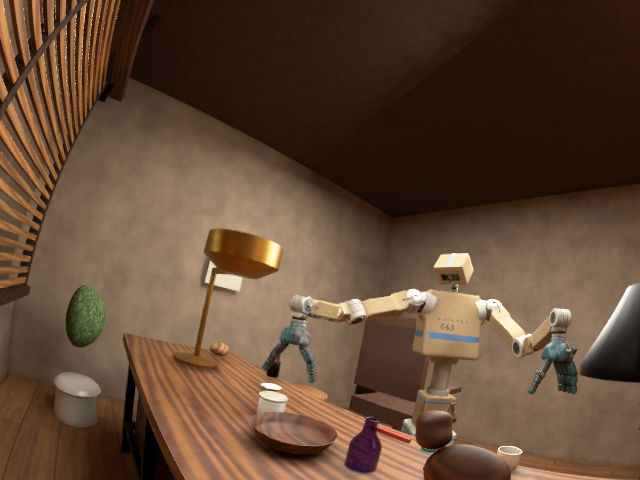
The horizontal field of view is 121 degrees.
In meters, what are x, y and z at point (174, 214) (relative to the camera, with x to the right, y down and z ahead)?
(-1.331, -0.233, 2.543)

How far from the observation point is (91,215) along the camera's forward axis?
6.686 feet

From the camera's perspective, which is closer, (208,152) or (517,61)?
(517,61)

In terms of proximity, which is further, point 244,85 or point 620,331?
point 244,85

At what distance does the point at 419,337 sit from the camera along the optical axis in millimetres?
1487

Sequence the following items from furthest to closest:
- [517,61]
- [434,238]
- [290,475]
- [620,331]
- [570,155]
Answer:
[434,238]
[570,155]
[517,61]
[290,475]
[620,331]

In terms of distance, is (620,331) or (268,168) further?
(268,168)

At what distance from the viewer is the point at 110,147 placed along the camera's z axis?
2.152 metres

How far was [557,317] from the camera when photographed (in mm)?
843

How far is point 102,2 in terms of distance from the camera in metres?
0.848

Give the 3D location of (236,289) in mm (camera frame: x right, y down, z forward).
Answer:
(-808, 479, 2825)

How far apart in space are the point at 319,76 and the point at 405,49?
2.318 feet

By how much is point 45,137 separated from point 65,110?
240mm

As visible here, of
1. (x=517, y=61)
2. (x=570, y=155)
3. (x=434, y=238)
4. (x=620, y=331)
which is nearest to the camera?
(x=620, y=331)

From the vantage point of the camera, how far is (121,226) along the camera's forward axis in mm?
2214

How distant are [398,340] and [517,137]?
1.984 meters

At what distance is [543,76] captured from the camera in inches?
57.17

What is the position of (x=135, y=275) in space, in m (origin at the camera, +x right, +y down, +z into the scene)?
(-1.594, 0.307, 2.268)

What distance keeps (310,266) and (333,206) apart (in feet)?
2.782

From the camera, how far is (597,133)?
65.71 inches

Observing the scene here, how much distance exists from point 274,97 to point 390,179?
5.589 ft

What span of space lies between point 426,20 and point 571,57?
1001mm

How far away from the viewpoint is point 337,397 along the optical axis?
3642 millimetres
